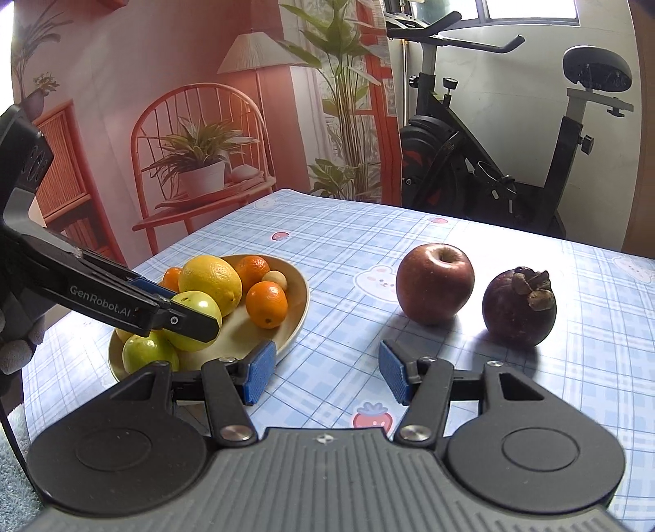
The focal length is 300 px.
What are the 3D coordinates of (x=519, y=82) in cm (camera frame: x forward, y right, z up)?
(84.2, 76.0, 72.3)

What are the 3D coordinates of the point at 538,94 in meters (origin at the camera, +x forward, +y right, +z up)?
(0.796, 0.809, 0.657)

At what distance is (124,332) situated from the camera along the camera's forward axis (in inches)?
8.53

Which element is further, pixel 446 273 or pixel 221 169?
pixel 221 169

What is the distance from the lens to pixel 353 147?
1.008 m

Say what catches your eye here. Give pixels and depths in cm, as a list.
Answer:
- held green apple (200, 303): 22.0 cm

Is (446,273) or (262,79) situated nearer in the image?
(446,273)

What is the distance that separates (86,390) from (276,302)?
21.6 cm

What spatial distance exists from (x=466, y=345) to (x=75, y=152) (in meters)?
0.961

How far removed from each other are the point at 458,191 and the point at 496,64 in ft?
1.956

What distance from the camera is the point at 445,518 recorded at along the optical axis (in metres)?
0.033

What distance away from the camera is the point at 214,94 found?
0.732 m

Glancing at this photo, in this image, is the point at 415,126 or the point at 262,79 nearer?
the point at 262,79

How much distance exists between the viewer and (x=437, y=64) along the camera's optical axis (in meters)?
1.113

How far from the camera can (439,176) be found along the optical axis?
3.550 feet

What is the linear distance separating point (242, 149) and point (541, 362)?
0.890 metres

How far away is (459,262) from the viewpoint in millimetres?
216

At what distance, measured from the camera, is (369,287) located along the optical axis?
0.973ft
